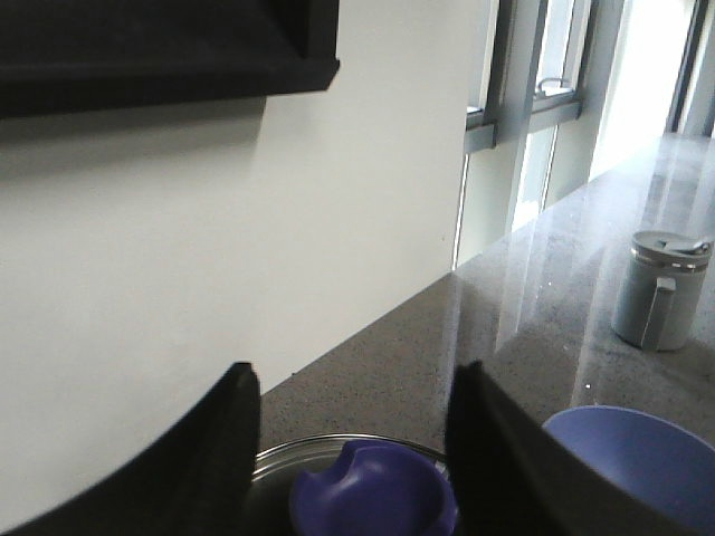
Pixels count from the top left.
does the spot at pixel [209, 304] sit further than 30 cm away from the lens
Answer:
Yes
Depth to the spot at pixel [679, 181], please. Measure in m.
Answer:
1.409 m or so.
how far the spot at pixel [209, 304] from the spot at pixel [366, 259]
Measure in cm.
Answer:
23.0 cm
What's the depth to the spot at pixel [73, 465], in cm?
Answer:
Roughly 40.2 cm.
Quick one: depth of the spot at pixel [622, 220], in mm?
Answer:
1102 mm or so.
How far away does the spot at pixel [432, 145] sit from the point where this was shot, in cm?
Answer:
70.5 cm.
